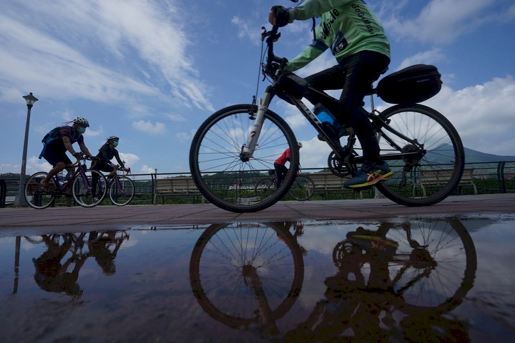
- Give me the depth of the black saddle bag. (Unit: feet) Digits only.
= 6.4
- How far is the black saddle bag at pixel <410, 85> away from the point at <367, 136>, in feet? Digits only.
= 1.2
- How far does the camera sit from the water bottle, in feet? Digits only.
= 6.8
- Estimate depth: the bicycle frame at pixel <311, 116>. (Unit: feet) Digits only.
= 6.8
- Determine whether the point at <324, 94> is located at a distance greater than 5 feet from the camera.
= Yes
- depth from camera for the bicycle fork at pixel <255, 129>
(Unit: feet) Digits only.
= 6.7
- Where along the depth axis is the point at <345, 15>, counting from the camera, in feet? Digits only.
= 6.2
